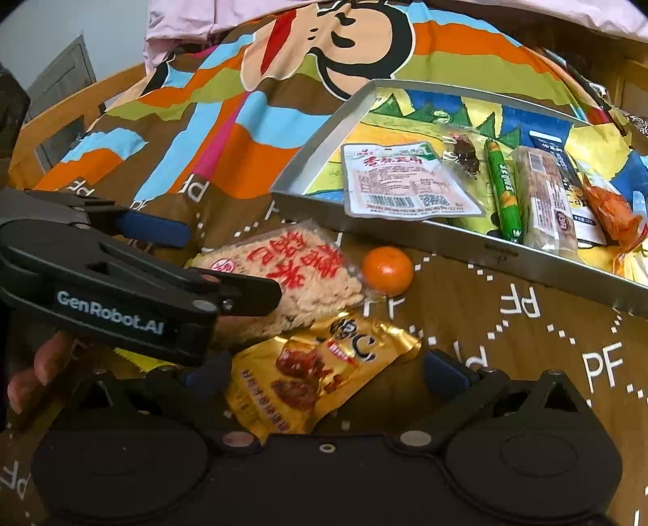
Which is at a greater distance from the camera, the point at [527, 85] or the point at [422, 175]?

the point at [527, 85]

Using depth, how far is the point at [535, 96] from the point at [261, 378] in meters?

0.467 meters

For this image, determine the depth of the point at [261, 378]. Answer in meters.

0.151 meters

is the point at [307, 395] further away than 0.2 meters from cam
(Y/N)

N

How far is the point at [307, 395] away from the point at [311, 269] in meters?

0.077 meters

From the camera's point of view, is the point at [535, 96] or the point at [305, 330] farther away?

the point at [535, 96]

